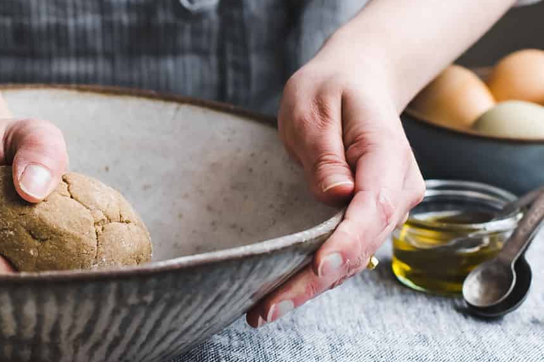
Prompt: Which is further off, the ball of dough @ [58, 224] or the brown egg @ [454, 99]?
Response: brown egg

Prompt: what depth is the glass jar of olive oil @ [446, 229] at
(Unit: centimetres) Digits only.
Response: 103.0

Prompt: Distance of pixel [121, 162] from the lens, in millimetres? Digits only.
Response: 1061

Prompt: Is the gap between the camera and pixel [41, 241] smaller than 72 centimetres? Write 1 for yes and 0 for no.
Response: 0

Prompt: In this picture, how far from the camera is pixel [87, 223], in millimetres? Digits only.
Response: 918

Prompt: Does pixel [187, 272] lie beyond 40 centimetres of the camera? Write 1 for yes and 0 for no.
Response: 1

